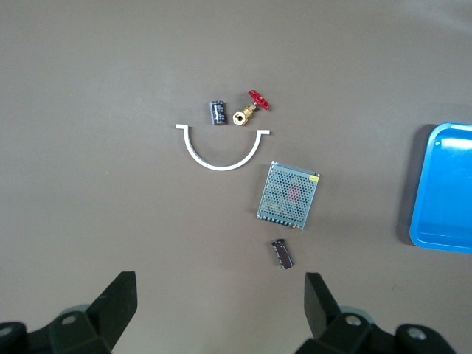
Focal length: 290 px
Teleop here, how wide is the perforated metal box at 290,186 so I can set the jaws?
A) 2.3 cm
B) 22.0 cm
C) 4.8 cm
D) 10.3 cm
D
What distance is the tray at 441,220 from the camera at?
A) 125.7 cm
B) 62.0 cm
B
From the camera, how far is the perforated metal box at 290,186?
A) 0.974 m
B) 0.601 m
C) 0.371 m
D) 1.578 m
B
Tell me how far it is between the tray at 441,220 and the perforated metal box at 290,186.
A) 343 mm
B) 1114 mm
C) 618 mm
A
